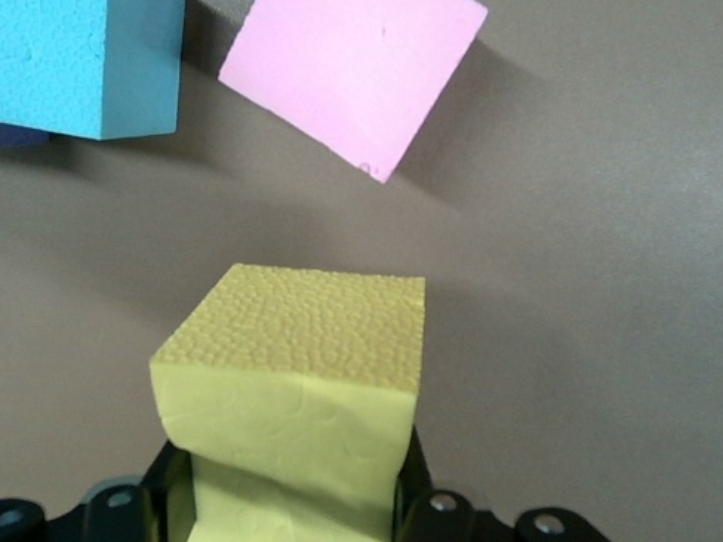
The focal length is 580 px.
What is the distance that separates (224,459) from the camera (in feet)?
0.438

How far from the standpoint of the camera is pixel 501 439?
27.0 centimetres

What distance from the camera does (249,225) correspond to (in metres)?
0.253

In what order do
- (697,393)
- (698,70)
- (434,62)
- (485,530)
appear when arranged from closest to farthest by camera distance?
(485,530), (434,62), (698,70), (697,393)

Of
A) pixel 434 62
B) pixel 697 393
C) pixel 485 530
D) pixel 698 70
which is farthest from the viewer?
pixel 697 393

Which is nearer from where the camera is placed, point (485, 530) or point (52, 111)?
point (485, 530)

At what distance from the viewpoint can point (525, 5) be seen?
219 mm

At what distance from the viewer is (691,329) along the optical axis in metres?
0.248

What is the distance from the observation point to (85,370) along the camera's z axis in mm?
281

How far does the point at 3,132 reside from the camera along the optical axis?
0.714 feet

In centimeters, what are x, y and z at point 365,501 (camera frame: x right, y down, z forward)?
(0.1, 5.3, 13.3)

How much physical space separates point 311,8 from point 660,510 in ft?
0.864

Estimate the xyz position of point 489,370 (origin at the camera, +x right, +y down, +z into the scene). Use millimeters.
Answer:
(57, 44, 261)

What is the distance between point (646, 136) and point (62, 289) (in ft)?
0.875

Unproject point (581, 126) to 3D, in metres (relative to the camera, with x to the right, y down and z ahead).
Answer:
(0.087, -0.057, 0.229)

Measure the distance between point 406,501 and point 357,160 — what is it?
0.337 ft

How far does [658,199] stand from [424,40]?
0.125 m

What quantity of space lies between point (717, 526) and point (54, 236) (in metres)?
0.335

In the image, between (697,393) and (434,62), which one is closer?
(434,62)

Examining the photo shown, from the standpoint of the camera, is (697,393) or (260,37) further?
(697,393)

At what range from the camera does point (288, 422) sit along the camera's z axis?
0.417ft

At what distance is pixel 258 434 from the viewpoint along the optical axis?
0.129 metres

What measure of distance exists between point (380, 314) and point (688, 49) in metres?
0.165
